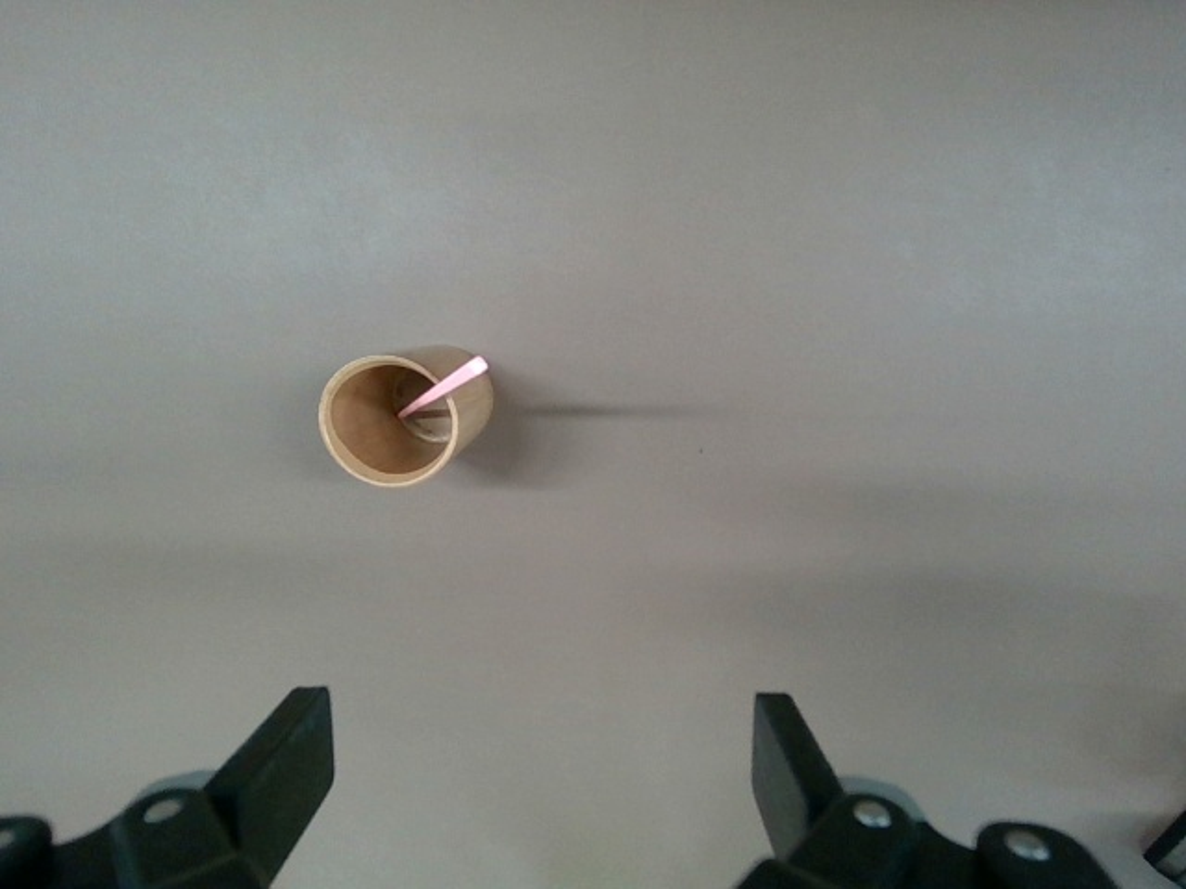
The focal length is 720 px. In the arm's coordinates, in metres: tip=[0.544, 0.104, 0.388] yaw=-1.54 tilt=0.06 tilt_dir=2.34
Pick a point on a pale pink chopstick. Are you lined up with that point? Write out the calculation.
Pale pink chopstick: pixel (475, 365)
Spot straight below the gripper: (600, 446)
Error right in the picture ≈ -0.078 m
Error up in the picture ≈ 0.065 m
Picture right, in the arm's axes = (cos(yaw), sin(yaw)) = (cos(-1.54), sin(-1.54)) = (0.031, -1.000)
Picture up, in the arm's axes = (-sin(yaw), cos(yaw)) = (1.000, 0.031)
Move = error right * picture right + error up * picture up = -0.078 * (0.031, -1.000) + 0.065 * (1.000, 0.031) = (0.063, 0.080) m
New position = tip + move = (0.544, 0.104) + (0.063, 0.080) = (0.607, 0.184) m
Distance to move = sqrt(0.063^2 + 0.080^2) = 0.102 m
Lined up (within 0.02 m)? 0.102 >= 0.02, so no
